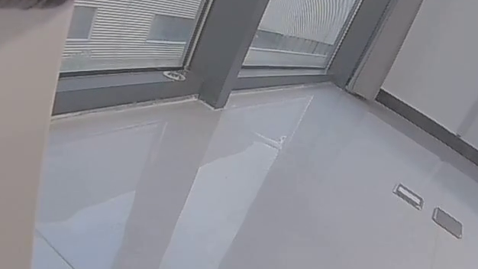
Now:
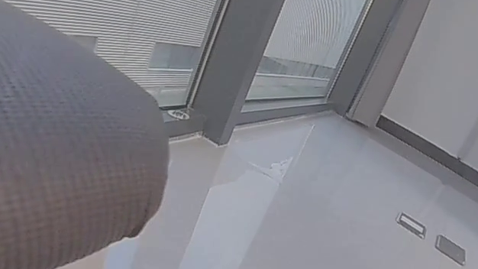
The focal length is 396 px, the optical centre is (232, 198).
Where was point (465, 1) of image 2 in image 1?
out of view
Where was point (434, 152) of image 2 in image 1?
[433, 130]
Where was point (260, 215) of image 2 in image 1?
[258, 184]
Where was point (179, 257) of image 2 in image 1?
[175, 222]
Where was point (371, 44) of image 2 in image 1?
[372, 20]
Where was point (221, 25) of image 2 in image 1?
out of view
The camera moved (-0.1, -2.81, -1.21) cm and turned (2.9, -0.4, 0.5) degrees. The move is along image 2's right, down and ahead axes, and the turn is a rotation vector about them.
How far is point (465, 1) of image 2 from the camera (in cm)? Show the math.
In image 1: out of view, so can't triangulate
Estimated depth ~ 193.6 cm
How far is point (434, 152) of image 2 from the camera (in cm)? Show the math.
In image 1: (433, 130)
Lens distortion: too large to triangulate
Estimated depth ~ 225.3 cm
